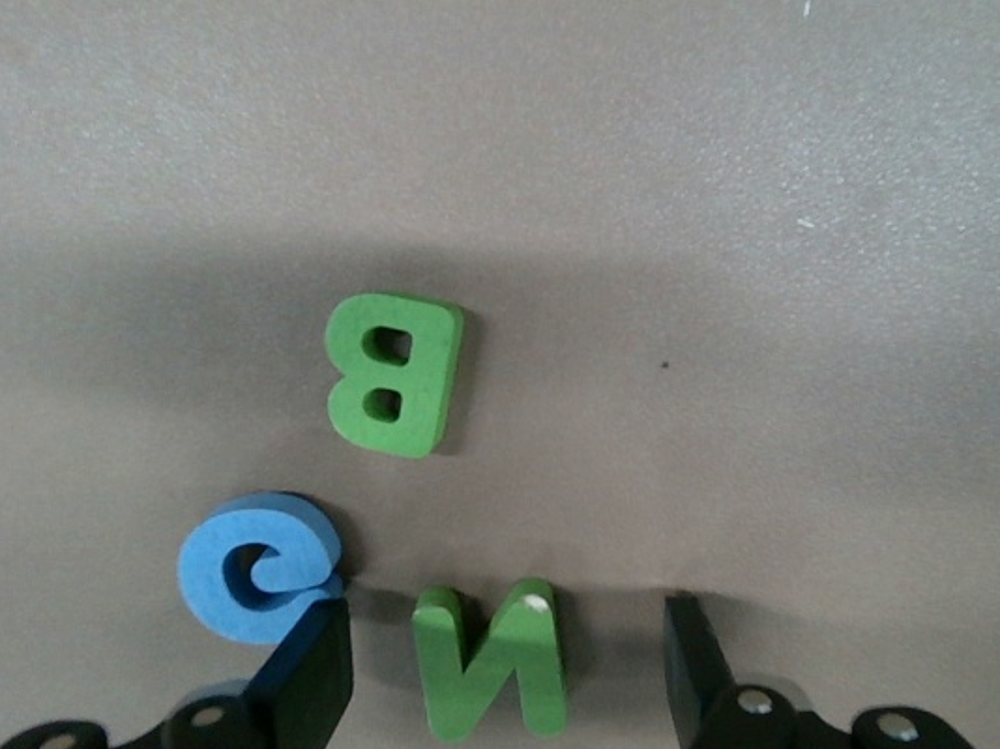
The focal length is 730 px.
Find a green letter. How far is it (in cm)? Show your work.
Pixel: (519, 645)
Opposite edges: (419, 669), (561, 655)
Apparent size = √((561 - 419)² + (669 - 655)²) = 143 px
Actual size ≈ 3.0 cm
Distance = focal length · actual size / apparent size = 730 · 3.0 / 143 = 15.3 cm
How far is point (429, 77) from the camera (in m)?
0.140
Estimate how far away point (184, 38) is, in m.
0.142
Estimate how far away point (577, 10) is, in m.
0.137
